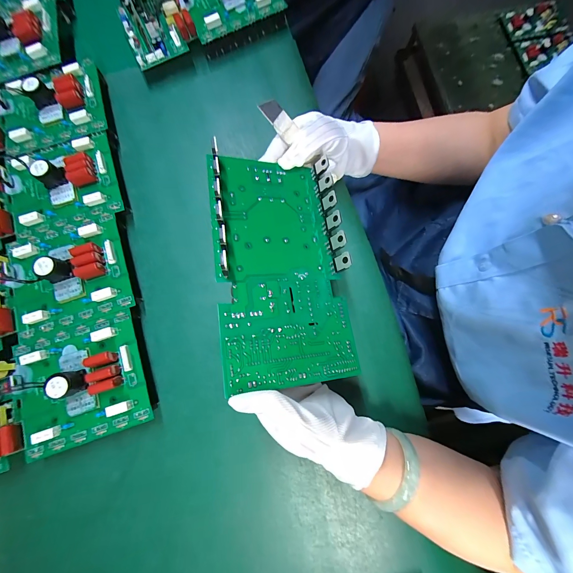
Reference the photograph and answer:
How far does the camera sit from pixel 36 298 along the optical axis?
1.058 ft

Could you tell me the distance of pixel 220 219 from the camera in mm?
236

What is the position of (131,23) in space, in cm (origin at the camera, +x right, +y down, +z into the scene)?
(-21.9, -37.3, 39.2)

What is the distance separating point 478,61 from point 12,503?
162.5 centimetres

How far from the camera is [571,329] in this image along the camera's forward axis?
0.20m

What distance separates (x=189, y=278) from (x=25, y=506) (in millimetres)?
305

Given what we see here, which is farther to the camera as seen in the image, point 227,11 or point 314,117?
point 227,11

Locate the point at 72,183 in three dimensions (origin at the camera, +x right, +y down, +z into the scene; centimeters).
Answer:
(-26.1, -12.6, 33.8)

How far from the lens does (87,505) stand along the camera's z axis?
12.01 inches

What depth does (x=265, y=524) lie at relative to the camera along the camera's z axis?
30.0 cm

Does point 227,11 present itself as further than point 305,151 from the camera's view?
Yes

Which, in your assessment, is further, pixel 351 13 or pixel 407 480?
pixel 351 13

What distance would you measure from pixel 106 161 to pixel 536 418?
51.2 cm

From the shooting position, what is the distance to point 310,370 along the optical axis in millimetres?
243

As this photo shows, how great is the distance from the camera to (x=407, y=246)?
463mm

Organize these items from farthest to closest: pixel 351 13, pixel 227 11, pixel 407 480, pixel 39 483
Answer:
pixel 351 13 → pixel 227 11 → pixel 39 483 → pixel 407 480

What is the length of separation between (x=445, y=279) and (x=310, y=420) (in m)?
0.23

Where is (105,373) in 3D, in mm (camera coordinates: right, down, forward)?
(-190, 91, 290)

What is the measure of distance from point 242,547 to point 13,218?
462mm

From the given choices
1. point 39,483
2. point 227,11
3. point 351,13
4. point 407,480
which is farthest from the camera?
point 351,13

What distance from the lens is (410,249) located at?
1.467 feet

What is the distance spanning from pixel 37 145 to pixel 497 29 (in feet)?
4.89

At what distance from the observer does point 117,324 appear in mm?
315
